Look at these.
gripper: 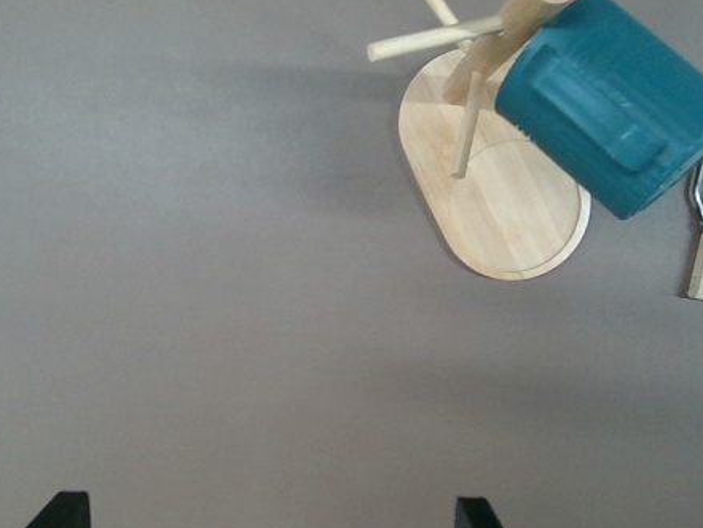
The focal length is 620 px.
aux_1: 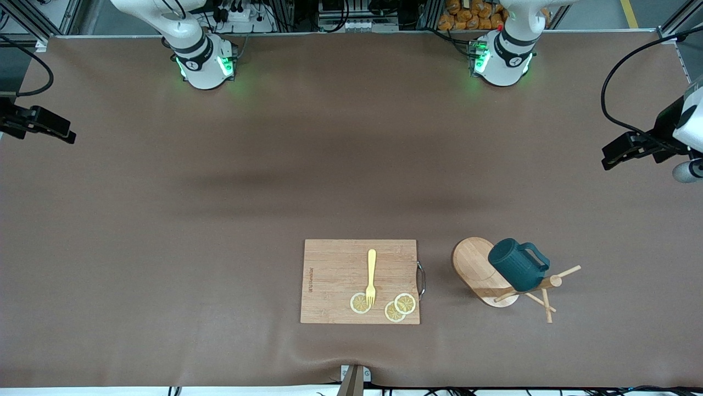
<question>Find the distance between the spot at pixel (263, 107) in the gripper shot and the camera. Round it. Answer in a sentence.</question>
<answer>The distance from the camera to the spot at pixel (263, 107) in the gripper shot is 58cm.</answer>
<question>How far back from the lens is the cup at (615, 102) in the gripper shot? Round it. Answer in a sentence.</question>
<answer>In camera coordinates, the cup at (615, 102) in the gripper shot has a depth of 30cm.</answer>
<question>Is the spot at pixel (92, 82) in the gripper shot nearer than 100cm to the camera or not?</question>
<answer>yes</answer>
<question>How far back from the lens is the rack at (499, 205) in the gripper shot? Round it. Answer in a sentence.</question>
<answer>The depth at the rack at (499, 205) in the gripper shot is 58cm.</answer>
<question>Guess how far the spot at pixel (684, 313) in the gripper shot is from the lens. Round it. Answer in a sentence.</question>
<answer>Seen from the camera, the spot at pixel (684, 313) in the gripper shot lies at a depth of 60cm.</answer>
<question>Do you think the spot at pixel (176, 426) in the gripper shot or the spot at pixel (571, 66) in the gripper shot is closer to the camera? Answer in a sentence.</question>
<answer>Looking at the spot at pixel (176, 426) in the gripper shot and the spot at pixel (571, 66) in the gripper shot, what sits nearer the lens is the spot at pixel (571, 66) in the gripper shot.</answer>
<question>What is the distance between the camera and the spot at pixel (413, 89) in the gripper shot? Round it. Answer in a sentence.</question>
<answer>Relative to the camera, the spot at pixel (413, 89) in the gripper shot sits at a depth of 57cm.</answer>
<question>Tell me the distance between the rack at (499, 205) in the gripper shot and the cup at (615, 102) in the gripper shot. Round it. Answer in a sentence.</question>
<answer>As the crow flies, the rack at (499, 205) in the gripper shot to the cup at (615, 102) in the gripper shot is 28cm.</answer>
